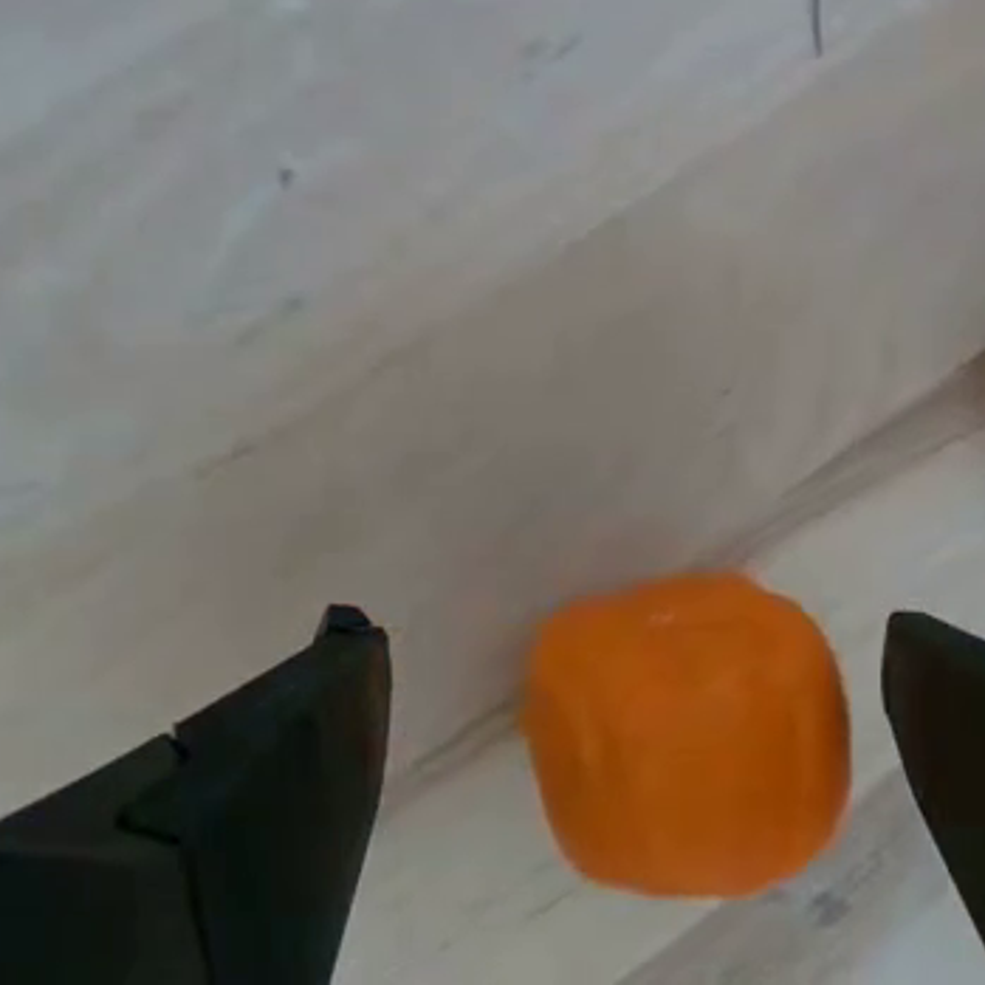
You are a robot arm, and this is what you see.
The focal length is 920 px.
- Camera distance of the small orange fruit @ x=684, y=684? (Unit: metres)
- 0.105 m.
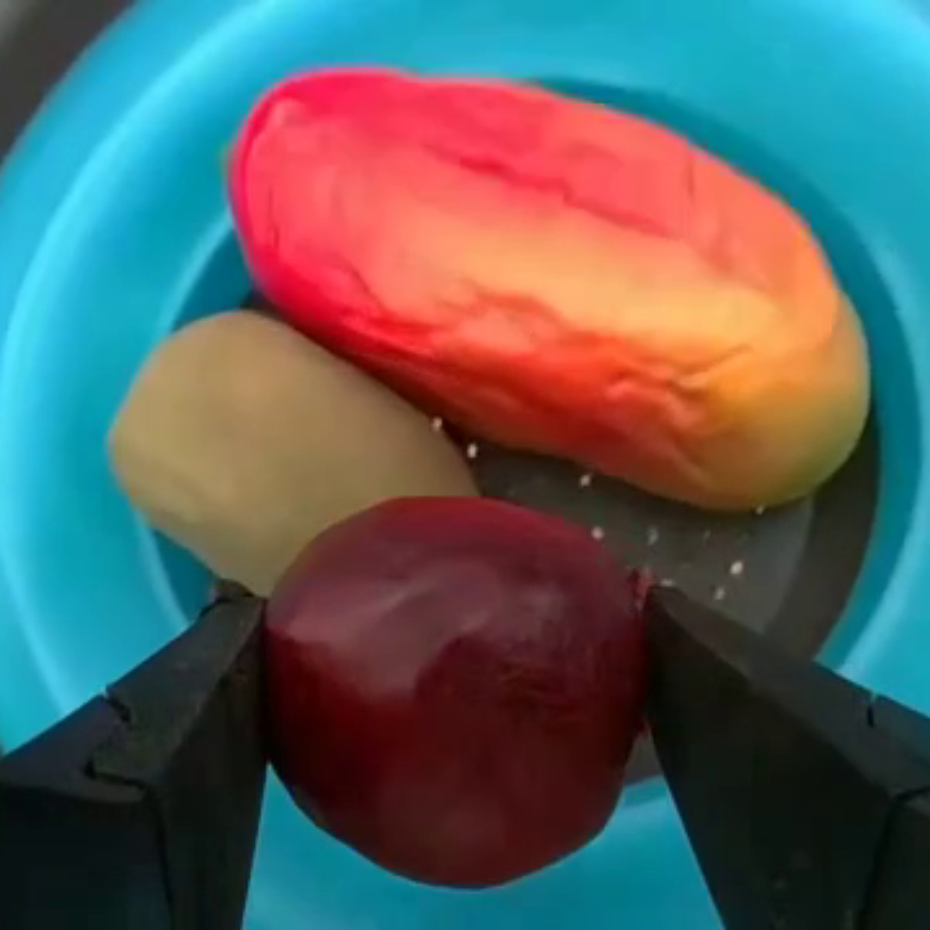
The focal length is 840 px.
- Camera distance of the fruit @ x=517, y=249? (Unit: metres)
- 0.128 m.
